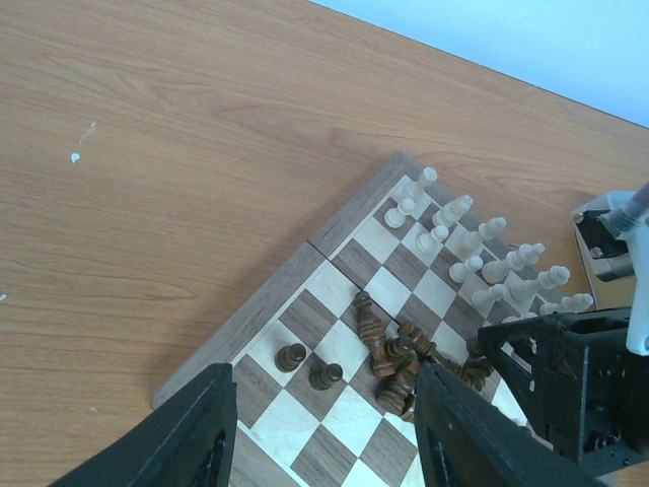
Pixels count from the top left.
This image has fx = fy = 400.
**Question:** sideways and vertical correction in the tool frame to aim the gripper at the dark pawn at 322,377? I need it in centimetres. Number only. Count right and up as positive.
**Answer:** (-0.2, -9.6)

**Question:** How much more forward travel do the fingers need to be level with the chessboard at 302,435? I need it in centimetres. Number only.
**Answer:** 9.1

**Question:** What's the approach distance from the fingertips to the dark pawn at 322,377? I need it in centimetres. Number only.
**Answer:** 10.6

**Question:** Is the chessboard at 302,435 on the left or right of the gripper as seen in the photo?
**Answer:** left

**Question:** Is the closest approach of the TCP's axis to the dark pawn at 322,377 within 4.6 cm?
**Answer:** no

